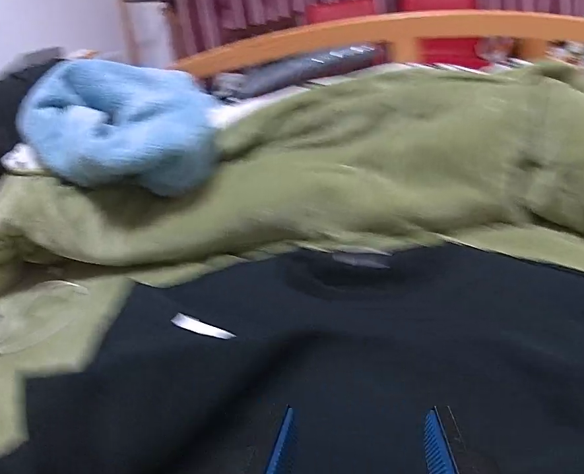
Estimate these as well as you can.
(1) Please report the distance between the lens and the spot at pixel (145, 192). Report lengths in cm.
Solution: Approximately 56.7 centimetres
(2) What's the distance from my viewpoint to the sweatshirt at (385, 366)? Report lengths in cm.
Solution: Approximately 26.9 centimetres
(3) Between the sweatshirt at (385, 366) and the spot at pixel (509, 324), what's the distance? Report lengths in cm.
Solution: Approximately 10.3 centimetres
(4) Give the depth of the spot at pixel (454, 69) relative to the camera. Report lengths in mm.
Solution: Approximately 532 millimetres
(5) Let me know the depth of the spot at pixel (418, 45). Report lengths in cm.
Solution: Approximately 75.3 centimetres
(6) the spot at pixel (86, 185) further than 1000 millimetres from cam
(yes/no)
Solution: No
